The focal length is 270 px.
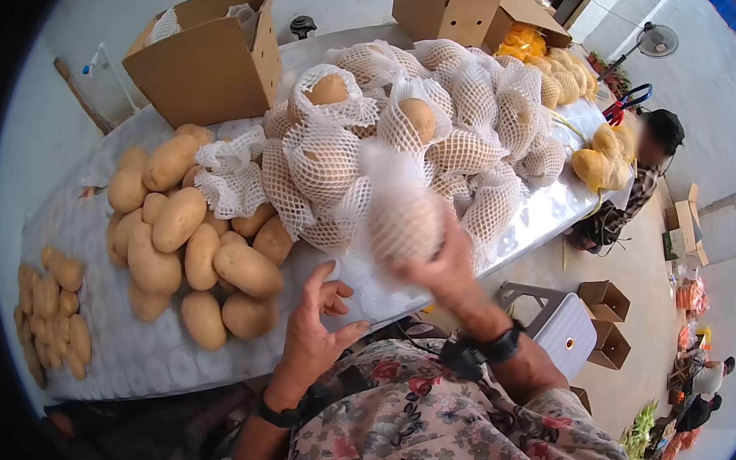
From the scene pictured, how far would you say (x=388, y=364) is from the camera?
13.58 inches

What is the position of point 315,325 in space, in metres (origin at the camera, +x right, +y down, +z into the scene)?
(-0.056, 0.100, 0.264)

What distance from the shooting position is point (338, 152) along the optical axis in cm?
33.6

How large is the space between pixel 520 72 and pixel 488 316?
0.388m

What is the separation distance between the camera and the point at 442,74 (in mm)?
402

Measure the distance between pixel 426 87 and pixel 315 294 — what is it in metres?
0.332

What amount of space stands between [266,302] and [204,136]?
34.3 cm

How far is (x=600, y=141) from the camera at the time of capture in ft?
1.535

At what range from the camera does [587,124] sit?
1.847ft

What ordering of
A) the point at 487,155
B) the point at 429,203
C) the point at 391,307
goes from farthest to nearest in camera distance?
the point at 391,307 → the point at 487,155 → the point at 429,203

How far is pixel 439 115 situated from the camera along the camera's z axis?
341mm

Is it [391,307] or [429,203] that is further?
[391,307]

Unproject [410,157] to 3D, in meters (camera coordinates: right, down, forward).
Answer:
(0.052, -0.091, 0.323)

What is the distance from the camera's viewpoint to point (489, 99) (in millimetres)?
364

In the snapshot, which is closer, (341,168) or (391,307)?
(341,168)

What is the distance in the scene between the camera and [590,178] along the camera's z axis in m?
0.454

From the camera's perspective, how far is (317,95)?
0.346 meters

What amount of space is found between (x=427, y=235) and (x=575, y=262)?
151.3 centimetres

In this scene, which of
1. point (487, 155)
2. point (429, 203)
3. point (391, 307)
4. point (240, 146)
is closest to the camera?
point (429, 203)

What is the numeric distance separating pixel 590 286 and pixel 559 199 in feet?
3.279

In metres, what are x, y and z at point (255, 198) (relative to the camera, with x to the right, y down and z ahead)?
(-0.163, -0.044, 0.357)

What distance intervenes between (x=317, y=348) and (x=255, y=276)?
0.123 m
